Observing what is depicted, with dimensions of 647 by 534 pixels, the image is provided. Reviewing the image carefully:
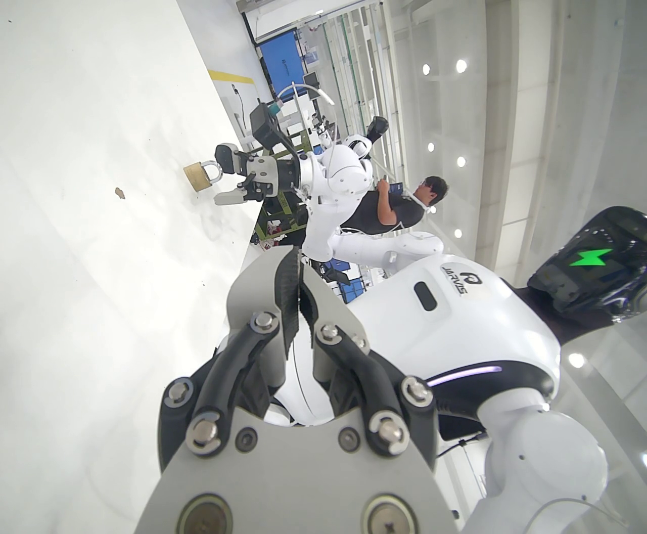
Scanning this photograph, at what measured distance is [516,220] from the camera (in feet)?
12.274

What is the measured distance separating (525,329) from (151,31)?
82.6cm

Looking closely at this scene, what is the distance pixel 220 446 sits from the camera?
56 millimetres

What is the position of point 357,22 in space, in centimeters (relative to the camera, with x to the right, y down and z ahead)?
(103.4, -495.0, 452.1)

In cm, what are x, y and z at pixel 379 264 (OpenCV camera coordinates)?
(20.0, -1.3, 65.9)

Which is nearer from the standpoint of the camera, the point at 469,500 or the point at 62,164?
the point at 62,164

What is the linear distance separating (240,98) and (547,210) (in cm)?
469.0

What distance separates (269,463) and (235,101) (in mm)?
3813

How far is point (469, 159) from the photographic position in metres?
4.132

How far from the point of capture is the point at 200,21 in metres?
2.541

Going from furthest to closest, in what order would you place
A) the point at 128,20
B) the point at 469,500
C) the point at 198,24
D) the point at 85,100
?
the point at 469,500, the point at 198,24, the point at 128,20, the point at 85,100

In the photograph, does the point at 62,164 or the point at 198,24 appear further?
the point at 198,24

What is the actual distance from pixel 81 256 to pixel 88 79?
0.740ft

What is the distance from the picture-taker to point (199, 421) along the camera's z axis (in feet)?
0.198

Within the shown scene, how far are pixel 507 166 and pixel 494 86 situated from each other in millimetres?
1198

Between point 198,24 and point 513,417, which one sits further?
point 198,24

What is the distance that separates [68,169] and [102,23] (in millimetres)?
265

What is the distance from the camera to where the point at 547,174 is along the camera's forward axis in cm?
316.5

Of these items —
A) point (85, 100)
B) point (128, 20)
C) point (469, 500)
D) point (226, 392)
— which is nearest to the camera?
point (226, 392)

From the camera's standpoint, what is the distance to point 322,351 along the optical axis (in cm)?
8.7

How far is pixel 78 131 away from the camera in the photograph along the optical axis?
23.6 cm

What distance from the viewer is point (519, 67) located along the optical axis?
8.761ft

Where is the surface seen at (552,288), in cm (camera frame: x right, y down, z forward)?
(45.2, 3.5, 41.5)
